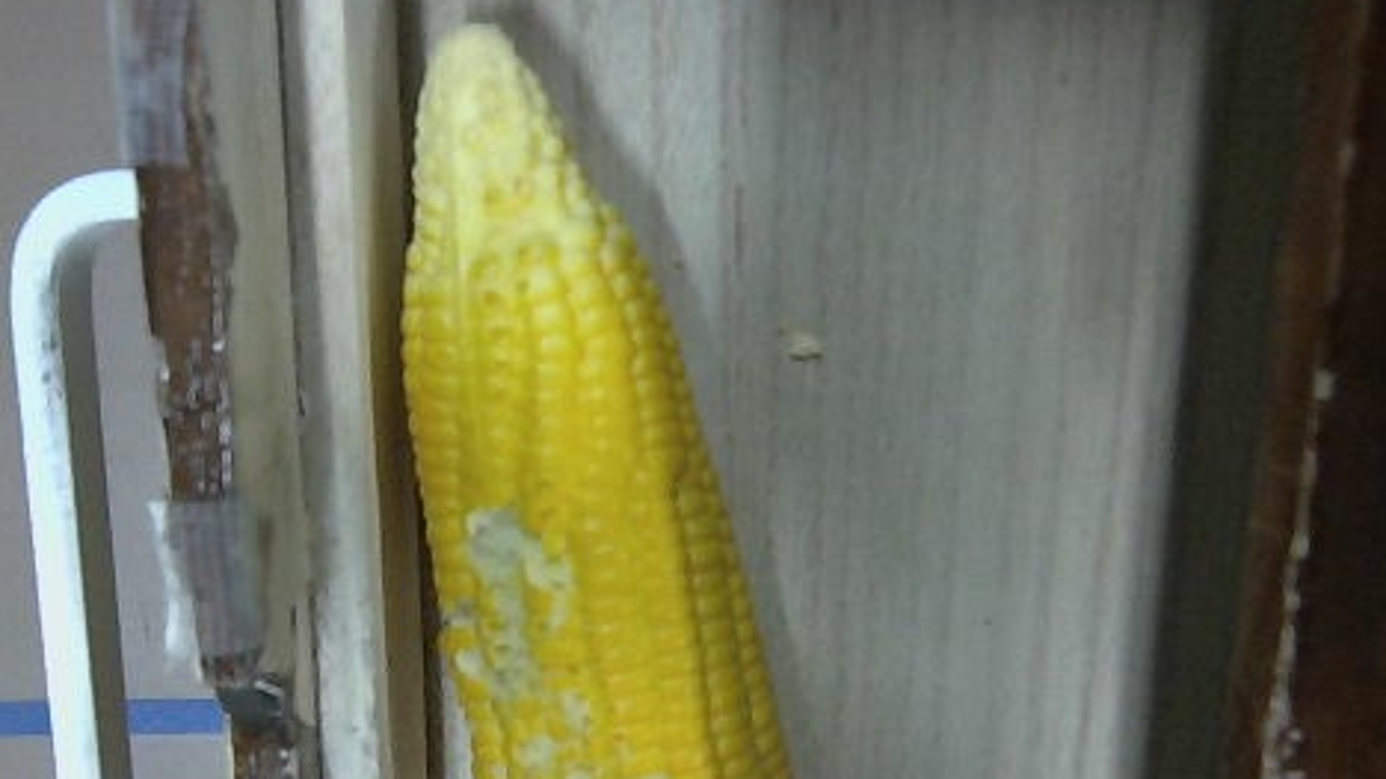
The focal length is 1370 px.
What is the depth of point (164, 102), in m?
0.144
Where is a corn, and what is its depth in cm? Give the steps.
Pixel: (599, 644)
Edge pixels: (442, 631), (736, 560)
Size in the image = √((736 − 442)² + (631 − 560)²) = 302 px
Physical size ≈ 4.1 cm
Depth = focal length × physical size / size in the image = 1370 × 4.1 / 302 = 18.6 cm
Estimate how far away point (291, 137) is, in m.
0.158
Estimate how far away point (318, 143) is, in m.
0.160
